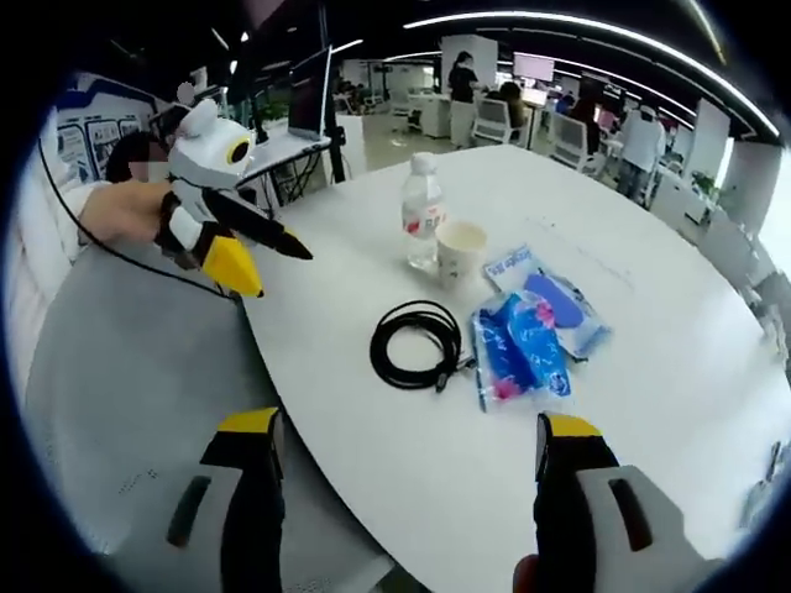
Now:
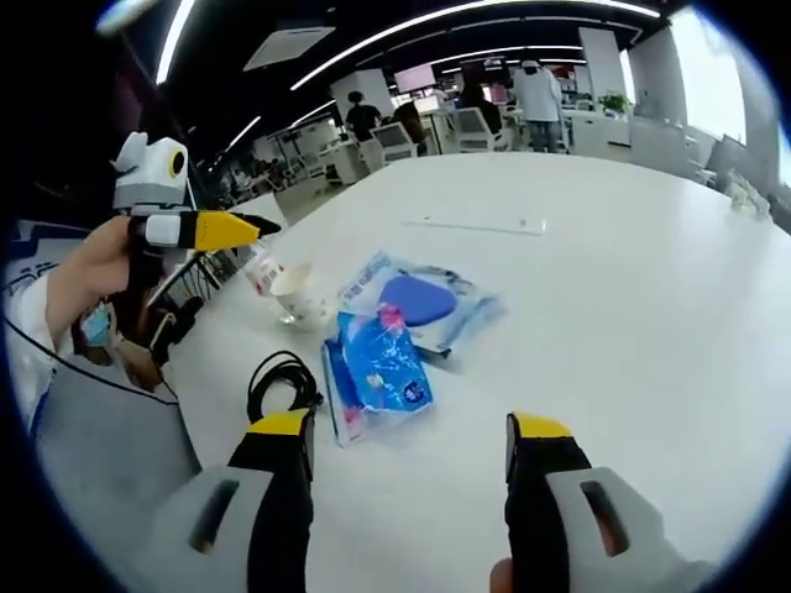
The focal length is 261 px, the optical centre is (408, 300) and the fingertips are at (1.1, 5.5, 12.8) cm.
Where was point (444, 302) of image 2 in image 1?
[576, 315]
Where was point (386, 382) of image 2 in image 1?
[542, 368]
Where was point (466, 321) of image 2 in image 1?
[593, 340]
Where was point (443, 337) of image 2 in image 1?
[576, 346]
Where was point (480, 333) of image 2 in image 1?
[596, 353]
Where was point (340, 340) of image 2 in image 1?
[501, 315]
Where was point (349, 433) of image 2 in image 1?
[497, 400]
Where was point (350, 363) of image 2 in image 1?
[518, 342]
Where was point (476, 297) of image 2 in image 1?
[597, 322]
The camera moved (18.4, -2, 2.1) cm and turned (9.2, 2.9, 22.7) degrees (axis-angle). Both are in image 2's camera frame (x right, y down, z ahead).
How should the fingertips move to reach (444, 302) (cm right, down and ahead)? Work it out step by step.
Same point in image 1: (576, 315)
Lens distortion: too large to triangulate
Depth by eye ≈ 31.5 cm
Right of the camera = (x - centre x) · depth / focal length = (444 - 408) · 31.5 / 261 = 4.3 cm
Down from the camera = (y - centre y) · depth / focal length = (302 - 300) · 31.5 / 261 = 0.2 cm
Offset = (right, down, depth) - fingertips = (4.3, 0.2, 31.5) - (1.1, 5.5, 12.8) = (3.2, -5.3, 18.7) cm
Is that point where the fingertips would close? no
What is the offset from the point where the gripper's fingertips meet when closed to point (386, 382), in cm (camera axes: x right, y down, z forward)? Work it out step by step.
Same point in image 1: (542, 368)
Lens distortion: too large to triangulate
Depth by eye ≈ 23.6 cm
Right of the camera ≈ -2.1 cm
Down from the camera ≈ 7.7 cm
Offset = (right, down, depth) - fingertips = (-2.1, 7.7, 23.6) - (1.1, 5.5, 12.8) = (-3.2, 2.2, 10.8) cm
Is that point where the fingertips would close? no
